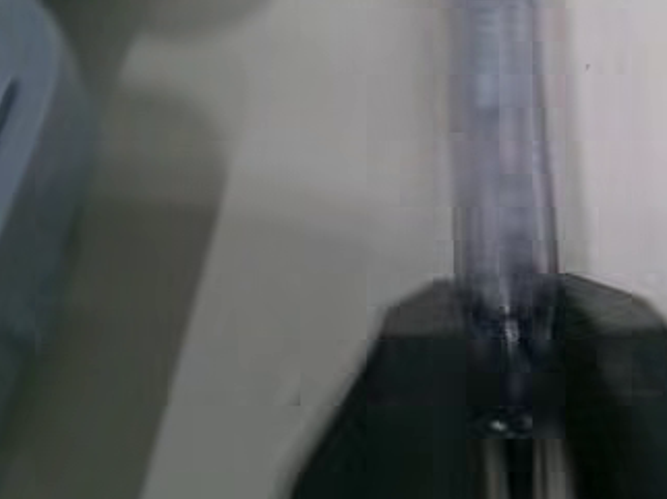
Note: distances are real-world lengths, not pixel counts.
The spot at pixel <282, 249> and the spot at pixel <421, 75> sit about 3 cm from each other.
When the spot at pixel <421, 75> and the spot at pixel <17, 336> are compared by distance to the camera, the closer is the spot at pixel <17, 336>.
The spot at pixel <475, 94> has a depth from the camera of 10 cm.
